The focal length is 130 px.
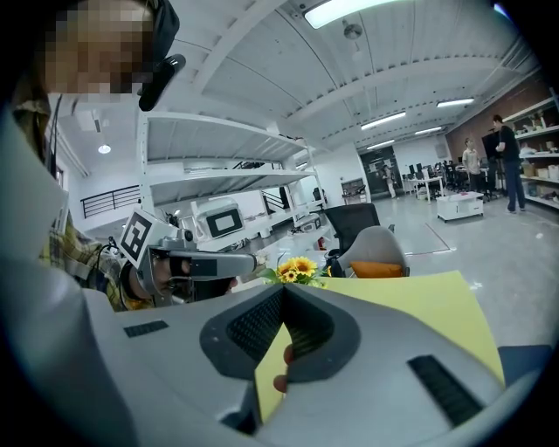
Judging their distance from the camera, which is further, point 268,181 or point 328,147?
point 328,147

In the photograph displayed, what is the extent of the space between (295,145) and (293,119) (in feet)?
4.289

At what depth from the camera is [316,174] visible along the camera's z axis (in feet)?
6.214

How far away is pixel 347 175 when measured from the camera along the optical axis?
4.578 meters

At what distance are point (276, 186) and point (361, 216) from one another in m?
1.377

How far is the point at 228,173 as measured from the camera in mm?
815

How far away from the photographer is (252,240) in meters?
4.181

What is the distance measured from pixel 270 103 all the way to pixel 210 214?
2275 millimetres

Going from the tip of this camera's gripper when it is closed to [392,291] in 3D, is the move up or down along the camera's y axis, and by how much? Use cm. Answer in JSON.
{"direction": "down", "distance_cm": 18.6}

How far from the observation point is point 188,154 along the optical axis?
1040 mm

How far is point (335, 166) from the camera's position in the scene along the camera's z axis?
15.562 feet

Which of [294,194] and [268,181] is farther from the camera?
[294,194]

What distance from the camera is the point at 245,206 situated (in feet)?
14.160

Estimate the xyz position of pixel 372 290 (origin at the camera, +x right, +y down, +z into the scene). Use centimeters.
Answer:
(31.2, 24.8, 37.7)

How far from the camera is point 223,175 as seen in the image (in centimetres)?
78.3

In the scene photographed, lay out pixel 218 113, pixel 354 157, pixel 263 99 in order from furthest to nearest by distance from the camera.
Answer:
pixel 354 157, pixel 263 99, pixel 218 113

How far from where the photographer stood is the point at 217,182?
1.002 m

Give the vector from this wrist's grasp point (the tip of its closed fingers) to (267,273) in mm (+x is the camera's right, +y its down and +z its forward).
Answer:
(-41, 116, 286)

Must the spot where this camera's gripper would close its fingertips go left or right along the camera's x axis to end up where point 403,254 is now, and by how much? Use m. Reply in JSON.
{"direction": "right", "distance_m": 0.734}

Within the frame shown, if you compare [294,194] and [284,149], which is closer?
[284,149]

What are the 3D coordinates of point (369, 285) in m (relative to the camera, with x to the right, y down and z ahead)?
(0.317, 0.243, 0.401)

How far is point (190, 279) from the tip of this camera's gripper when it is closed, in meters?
0.098

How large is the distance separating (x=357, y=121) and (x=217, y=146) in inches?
154.16

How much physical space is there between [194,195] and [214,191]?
0.209 metres

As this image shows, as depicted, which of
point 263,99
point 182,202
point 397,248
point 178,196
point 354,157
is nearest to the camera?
point 397,248

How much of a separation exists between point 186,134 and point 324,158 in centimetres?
511.9

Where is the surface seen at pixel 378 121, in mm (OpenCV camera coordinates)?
(2240, -2299, 2262)
